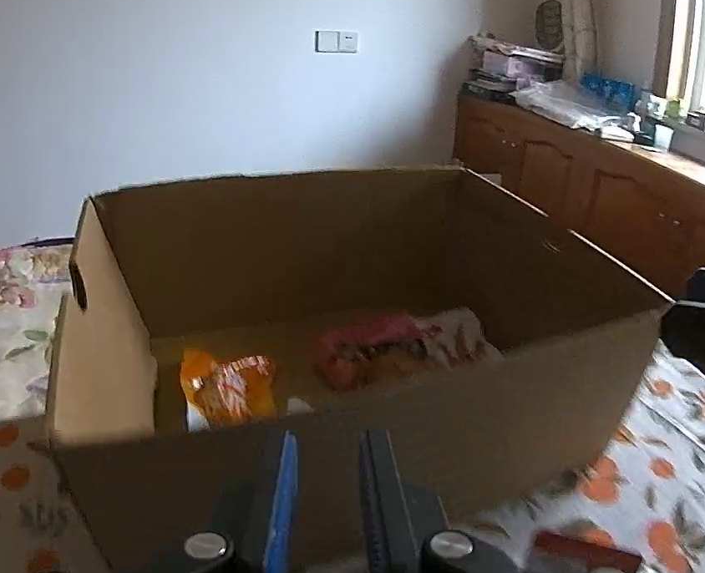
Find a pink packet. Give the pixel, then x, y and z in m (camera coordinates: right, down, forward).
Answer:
(375, 341), at (0.017, 0.039, 0.367)

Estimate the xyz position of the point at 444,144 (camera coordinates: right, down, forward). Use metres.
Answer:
(0.423, -0.652, 2.263)

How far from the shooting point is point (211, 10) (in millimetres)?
1619

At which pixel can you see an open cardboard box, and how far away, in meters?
[332,445], 0.178 meters

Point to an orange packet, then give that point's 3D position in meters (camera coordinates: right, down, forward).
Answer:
[232,388], at (-0.077, 0.066, 0.322)

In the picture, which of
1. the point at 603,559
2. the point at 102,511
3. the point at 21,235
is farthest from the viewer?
the point at 21,235

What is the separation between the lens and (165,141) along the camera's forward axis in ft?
5.860

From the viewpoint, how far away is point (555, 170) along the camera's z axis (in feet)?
5.686

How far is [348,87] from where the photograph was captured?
1.970 metres

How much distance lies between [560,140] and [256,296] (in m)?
1.609

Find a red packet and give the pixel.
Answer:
[583,551]

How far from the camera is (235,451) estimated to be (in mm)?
161

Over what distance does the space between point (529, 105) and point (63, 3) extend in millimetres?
1737

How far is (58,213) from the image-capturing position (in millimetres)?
1728

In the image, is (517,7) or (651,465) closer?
(651,465)

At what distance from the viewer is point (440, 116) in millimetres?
2192

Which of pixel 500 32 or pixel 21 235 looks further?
pixel 500 32

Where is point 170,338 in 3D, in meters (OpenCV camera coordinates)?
(-0.145, 0.041, 0.391)

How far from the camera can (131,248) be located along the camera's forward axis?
34.8cm

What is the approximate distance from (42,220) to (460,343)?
1.865 metres

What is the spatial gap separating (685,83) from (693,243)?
0.798 metres
